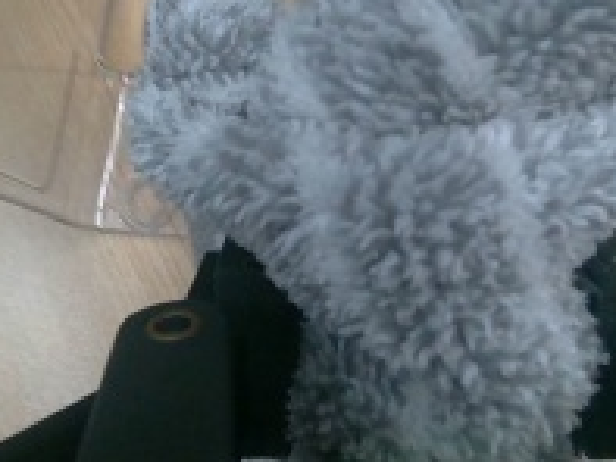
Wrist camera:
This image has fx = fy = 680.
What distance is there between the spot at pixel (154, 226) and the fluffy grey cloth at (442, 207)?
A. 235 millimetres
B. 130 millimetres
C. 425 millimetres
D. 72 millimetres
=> B. 130 millimetres
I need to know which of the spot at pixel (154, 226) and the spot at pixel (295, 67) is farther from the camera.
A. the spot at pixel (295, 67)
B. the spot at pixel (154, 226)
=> B. the spot at pixel (154, 226)
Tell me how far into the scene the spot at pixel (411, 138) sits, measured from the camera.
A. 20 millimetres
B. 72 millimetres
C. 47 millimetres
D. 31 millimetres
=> B. 72 millimetres
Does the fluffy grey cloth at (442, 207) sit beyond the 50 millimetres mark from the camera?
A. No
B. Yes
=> B. Yes
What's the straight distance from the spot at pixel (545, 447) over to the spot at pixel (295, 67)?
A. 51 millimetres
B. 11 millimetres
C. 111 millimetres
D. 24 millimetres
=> A. 51 millimetres
